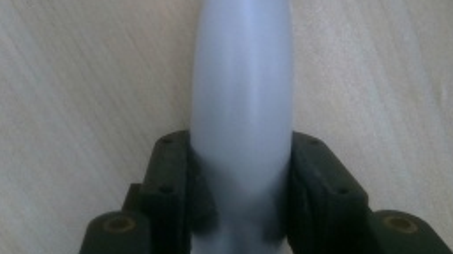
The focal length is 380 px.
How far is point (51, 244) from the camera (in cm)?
11.9
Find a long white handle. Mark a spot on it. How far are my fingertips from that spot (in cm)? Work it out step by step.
Where the fingertips would meet: pixel (230, 158), depth ≈ 11.2 cm
Long white handle: pixel (240, 122), depth ≈ 7.8 cm
Ahead = object depth − fingertip depth = 7.8 − 11.2 = -3.4 cm
Right of the fingertips ≈ -0.1 cm
Down from the fingertips ≈ -0.9 cm
Distance = √(ahead² + right² + down²) = √((-3.4)² + (-0.1)² + (-0.9)²) = 3.5 cm
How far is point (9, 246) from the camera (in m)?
0.119
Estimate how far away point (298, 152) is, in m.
0.084
